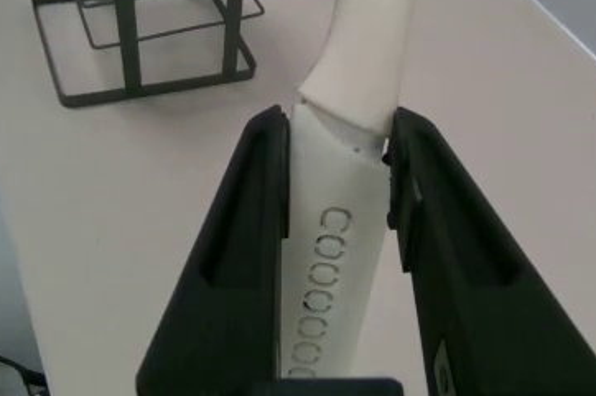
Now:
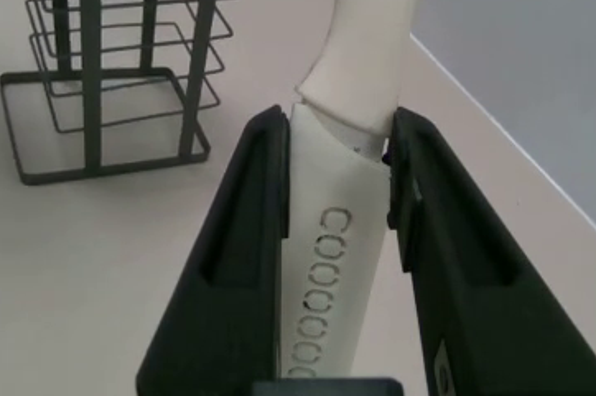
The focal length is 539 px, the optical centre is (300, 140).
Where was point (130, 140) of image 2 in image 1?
[170, 59]
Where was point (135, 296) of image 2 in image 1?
[185, 218]
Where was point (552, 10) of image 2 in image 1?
out of view
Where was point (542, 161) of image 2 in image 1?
out of view
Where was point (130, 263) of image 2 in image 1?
[178, 185]
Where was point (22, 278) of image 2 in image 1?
[68, 201]
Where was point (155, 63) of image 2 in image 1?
out of view
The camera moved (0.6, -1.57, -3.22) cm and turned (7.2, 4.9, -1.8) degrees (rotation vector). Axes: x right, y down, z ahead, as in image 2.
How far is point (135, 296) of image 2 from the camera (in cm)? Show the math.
Same point in image 1: (185, 218)
Lens distortion: small
With the camera's turn undone = (185, 218) rotated by (-7.2, -4.9, 1.8) degrees = (128, 287)
Shift in y = 287 - 296 = -9 px, too small to triangulate
Depth ≈ 36.4 cm
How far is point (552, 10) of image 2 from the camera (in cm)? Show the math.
Same point in image 1: out of view, so can't triangulate
Depth ≈ 55.1 cm
